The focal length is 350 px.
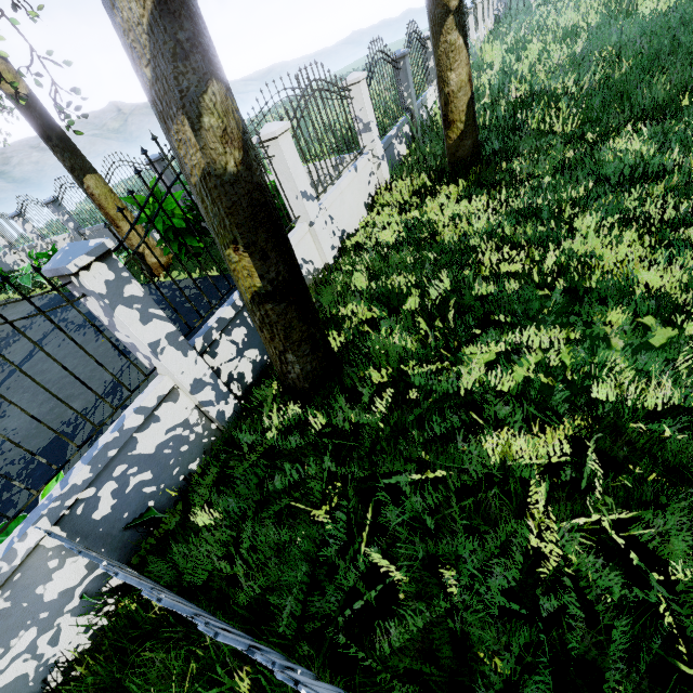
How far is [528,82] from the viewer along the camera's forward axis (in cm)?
962

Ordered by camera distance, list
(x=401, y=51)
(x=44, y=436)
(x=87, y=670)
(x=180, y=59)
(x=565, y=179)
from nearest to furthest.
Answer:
1. (x=180, y=59)
2. (x=87, y=670)
3. (x=565, y=179)
4. (x=44, y=436)
5. (x=401, y=51)

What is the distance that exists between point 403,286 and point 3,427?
309 inches

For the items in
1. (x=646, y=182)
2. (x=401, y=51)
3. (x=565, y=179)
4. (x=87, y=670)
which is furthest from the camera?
(x=401, y=51)

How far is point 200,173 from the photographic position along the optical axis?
2.64 metres

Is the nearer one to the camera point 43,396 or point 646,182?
point 646,182

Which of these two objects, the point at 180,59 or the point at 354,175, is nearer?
the point at 180,59

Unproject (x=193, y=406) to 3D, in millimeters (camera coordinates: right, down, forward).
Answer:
(-1702, 668, 3850)

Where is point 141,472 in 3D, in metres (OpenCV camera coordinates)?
(-1.99, 1.22, 3.36)

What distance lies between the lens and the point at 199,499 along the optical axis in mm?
3314

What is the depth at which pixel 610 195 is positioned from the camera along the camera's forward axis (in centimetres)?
457

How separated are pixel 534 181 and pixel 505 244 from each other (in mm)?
1967

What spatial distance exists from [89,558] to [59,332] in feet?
31.1

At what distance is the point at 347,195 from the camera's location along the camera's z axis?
6797mm

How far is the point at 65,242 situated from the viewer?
49.2ft

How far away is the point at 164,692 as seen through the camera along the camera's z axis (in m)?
2.41

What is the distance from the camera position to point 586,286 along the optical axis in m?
3.75

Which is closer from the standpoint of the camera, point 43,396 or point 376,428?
point 376,428

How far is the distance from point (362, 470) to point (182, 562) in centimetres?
173

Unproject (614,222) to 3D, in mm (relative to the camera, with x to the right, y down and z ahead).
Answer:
(3384, -1565, 4375)

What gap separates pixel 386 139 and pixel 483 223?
4277 millimetres

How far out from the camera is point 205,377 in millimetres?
3832

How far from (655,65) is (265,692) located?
1264cm
